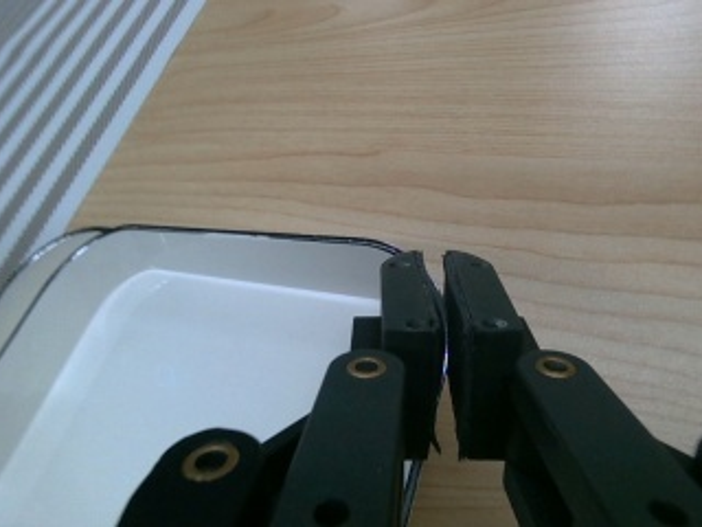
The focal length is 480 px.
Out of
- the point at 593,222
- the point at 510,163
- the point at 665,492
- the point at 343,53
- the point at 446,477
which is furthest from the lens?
the point at 343,53

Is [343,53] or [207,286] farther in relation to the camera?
[343,53]

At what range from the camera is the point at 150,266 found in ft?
0.62

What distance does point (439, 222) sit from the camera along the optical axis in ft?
0.55

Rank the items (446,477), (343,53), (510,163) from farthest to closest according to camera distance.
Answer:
1. (343,53)
2. (510,163)
3. (446,477)

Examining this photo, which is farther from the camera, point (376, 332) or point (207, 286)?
point (207, 286)

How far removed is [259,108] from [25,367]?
13.9 cm

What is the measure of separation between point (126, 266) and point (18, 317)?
37 millimetres

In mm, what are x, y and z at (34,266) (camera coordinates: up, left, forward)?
(-1, 106, 171)

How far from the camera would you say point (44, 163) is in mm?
260

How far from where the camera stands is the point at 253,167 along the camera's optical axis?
8.25 inches

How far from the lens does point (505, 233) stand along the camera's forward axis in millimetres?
156

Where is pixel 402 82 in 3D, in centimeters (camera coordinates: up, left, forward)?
(7.9, -2.3, 20.7)

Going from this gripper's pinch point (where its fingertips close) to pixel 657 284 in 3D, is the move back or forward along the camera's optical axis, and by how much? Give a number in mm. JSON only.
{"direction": "forward", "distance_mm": 22}

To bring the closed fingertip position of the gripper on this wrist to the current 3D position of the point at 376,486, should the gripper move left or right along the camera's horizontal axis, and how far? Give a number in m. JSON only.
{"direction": "left", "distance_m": 0.016}

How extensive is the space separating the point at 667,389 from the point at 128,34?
33.3 cm

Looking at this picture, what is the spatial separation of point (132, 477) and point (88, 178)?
6.12 inches

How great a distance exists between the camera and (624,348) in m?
0.13

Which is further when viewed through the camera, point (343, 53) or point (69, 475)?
point (343, 53)

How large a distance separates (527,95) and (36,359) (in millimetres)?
202

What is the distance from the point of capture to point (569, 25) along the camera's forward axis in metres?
0.19

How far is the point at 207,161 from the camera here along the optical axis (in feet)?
0.72

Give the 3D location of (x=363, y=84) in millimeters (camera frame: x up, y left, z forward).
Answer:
(80, -6, 213)

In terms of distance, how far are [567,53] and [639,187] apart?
0.07 meters

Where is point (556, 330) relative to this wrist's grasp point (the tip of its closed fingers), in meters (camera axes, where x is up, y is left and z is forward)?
(-0.013, -0.042, 0.025)

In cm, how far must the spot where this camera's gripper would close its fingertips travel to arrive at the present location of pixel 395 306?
3.1

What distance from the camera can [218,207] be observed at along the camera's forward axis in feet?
0.67
